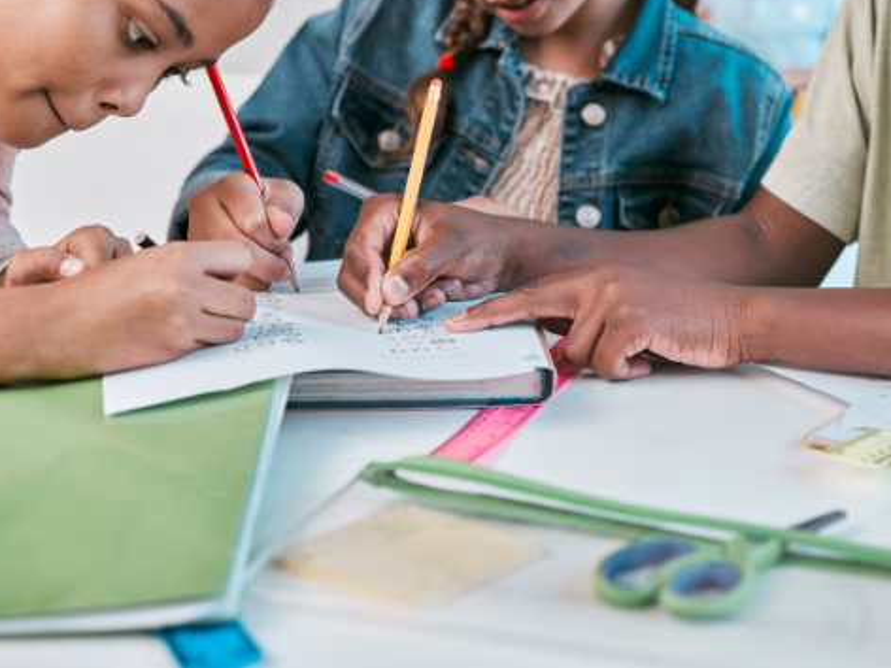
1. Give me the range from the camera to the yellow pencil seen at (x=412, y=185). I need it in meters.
1.110 meters
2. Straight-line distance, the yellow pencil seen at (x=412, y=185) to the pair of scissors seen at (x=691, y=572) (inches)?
15.7 inches
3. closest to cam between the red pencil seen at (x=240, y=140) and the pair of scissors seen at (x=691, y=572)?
the pair of scissors
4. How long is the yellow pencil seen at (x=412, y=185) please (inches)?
6.4 inches
